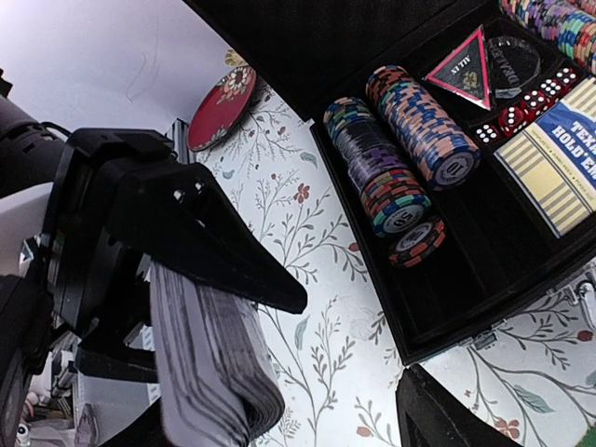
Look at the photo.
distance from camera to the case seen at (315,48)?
~234mm.
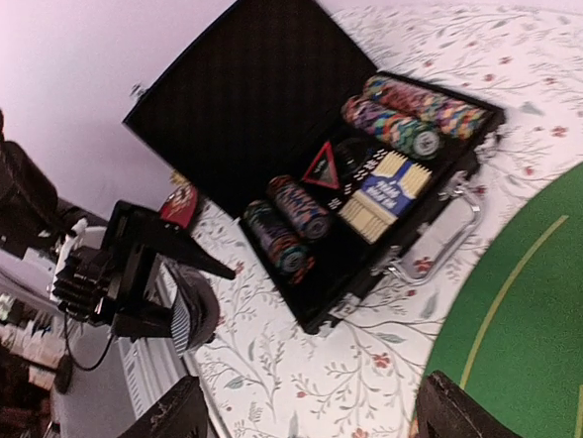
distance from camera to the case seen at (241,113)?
~423mm.
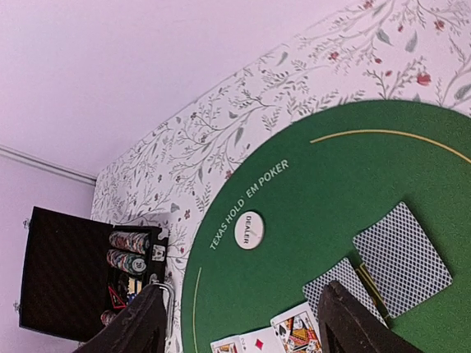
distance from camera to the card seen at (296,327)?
~244mm.
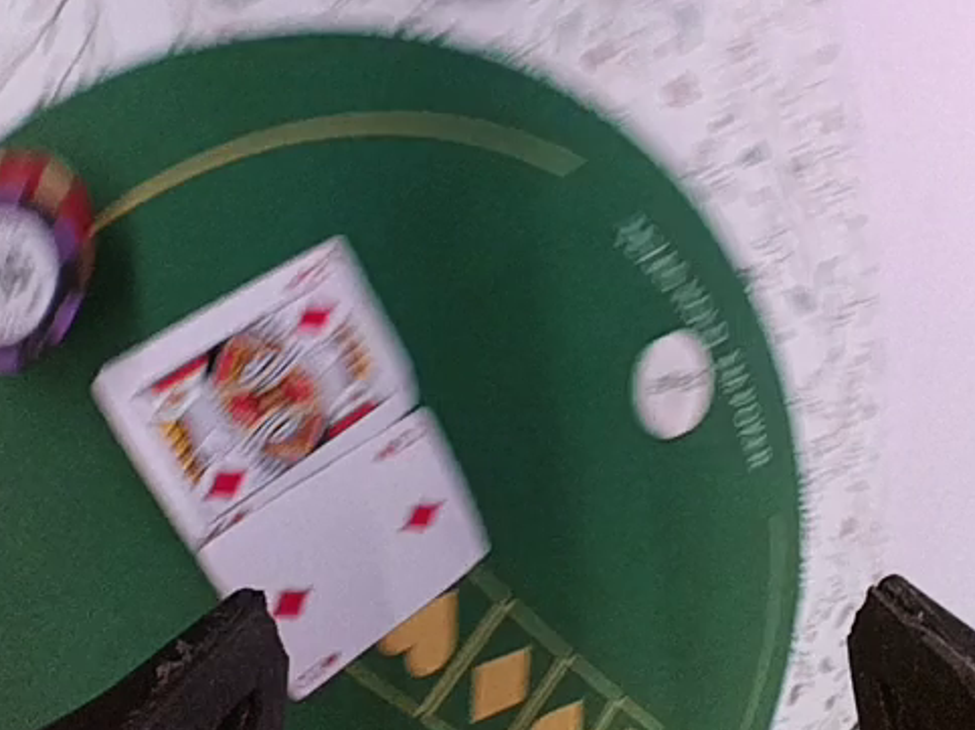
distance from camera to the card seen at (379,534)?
~185mm.
